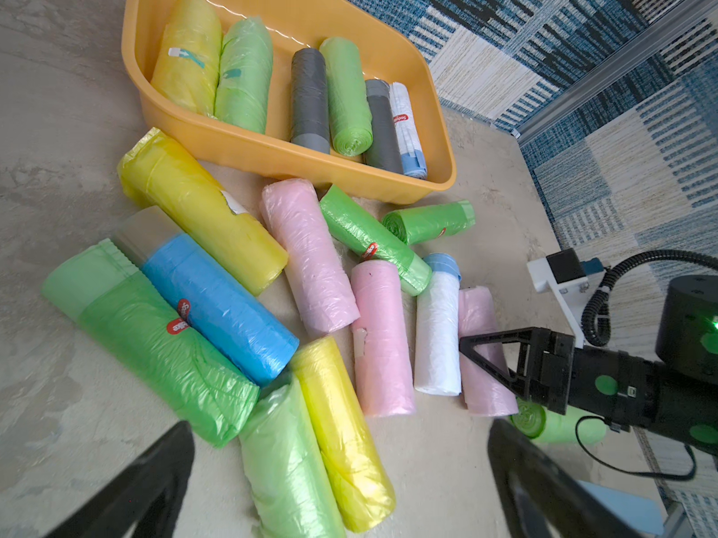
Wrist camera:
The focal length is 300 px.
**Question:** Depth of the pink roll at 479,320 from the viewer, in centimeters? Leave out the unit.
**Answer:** 35.2

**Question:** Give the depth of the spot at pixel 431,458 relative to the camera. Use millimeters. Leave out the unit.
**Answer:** 311

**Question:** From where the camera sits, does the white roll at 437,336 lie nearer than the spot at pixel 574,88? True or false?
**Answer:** true

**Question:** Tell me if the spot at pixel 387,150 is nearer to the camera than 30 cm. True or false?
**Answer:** false

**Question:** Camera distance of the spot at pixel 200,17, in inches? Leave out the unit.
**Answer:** 10.8

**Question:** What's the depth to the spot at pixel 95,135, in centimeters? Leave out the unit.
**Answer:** 23.5

